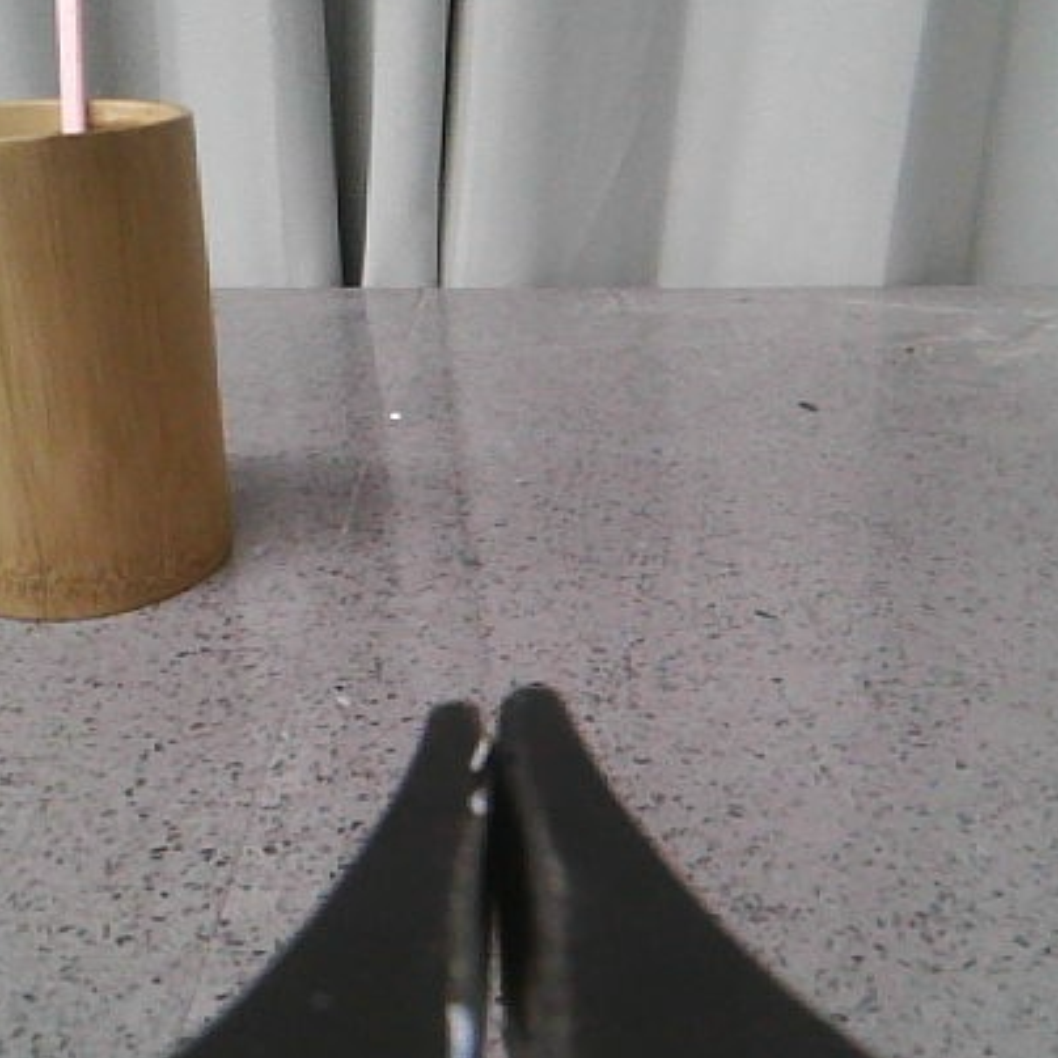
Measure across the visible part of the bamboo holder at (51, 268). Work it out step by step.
Actual size ≈ 14.7 cm
Edge pixels: (27, 103), (81, 616)
Size in the image = √((81 − 27)² + (616 − 103)²) = 516 px
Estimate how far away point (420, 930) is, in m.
0.076
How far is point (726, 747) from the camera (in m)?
0.291
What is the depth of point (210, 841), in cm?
26.2
